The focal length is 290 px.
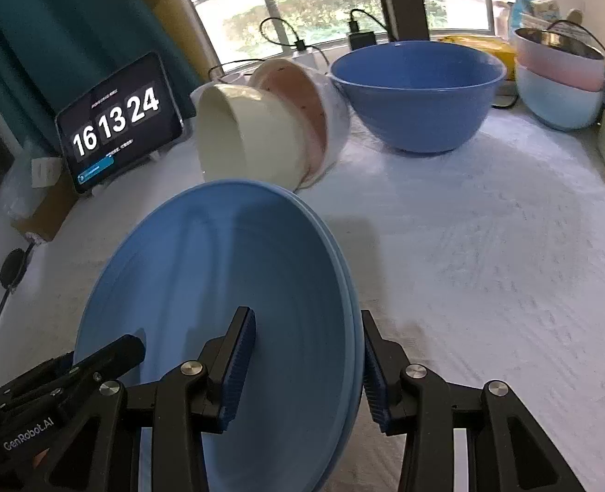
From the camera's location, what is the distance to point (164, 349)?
0.149 meters

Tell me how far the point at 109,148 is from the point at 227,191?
1.297 feet

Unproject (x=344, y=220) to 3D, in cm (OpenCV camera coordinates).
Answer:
(3.3, -1.9, 21.7)

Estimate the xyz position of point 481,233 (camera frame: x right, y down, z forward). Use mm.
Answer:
(125, -8, 172)

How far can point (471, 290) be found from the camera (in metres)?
0.151

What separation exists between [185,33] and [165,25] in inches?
1.56

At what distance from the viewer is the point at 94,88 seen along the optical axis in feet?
1.147

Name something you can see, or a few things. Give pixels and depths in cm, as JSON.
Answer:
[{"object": "big dark blue bowl", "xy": [418, 91], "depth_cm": 15.7}, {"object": "white textured cloth", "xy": [514, 262], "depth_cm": 15.0}, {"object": "tablet clock", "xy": [117, 122], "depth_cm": 38.0}]

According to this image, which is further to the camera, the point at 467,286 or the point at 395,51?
the point at 395,51

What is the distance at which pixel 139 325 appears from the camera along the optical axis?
0.164m

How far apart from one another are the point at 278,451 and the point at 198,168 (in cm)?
33.7

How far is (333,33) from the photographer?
1504 millimetres

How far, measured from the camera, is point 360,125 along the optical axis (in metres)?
0.303

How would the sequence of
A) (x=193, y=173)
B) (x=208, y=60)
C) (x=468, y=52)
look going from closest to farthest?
(x=468, y=52) → (x=193, y=173) → (x=208, y=60)

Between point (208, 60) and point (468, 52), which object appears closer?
point (468, 52)

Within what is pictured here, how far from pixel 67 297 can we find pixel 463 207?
0.425 m

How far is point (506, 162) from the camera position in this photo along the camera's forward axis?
0.669ft

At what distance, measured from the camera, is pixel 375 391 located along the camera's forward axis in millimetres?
78
